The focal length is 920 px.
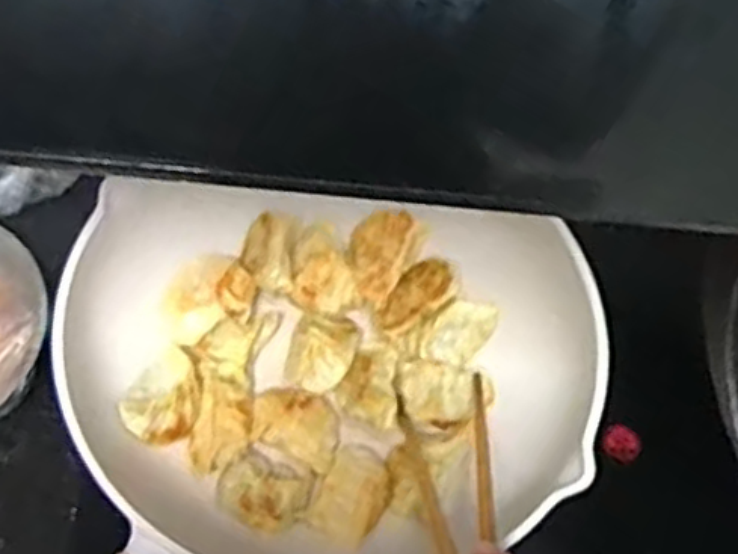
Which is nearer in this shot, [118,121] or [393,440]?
[393,440]

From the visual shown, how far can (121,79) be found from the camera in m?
0.73

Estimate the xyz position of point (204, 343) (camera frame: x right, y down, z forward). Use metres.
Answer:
(-0.108, 0.044, 0.592)

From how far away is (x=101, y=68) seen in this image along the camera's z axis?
71.2cm

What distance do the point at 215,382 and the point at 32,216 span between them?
0.850 ft

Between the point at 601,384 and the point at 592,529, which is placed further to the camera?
the point at 592,529

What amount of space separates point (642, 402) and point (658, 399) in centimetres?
1.2

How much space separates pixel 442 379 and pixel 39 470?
0.963 ft

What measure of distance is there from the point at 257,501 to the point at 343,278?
0.16m

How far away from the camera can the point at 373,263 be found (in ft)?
2.04

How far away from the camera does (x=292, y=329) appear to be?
61.9cm

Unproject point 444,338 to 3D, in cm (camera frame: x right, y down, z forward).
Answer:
(4.9, 4.2, 60.5)

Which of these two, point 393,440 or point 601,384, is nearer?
point 601,384

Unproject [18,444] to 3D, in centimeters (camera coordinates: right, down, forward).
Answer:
(-25.3, 12.1, 63.8)

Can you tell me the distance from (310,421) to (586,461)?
16.8 cm

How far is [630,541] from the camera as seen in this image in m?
0.65

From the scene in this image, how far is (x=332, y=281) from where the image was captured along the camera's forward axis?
617 mm

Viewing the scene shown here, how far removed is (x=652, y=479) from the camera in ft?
2.14

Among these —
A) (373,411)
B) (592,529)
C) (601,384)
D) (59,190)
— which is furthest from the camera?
(59,190)

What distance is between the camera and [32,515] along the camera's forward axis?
61.4cm

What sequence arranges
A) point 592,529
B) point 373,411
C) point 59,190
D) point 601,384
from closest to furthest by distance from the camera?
point 601,384 → point 373,411 → point 592,529 → point 59,190

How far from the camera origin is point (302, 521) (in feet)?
1.79
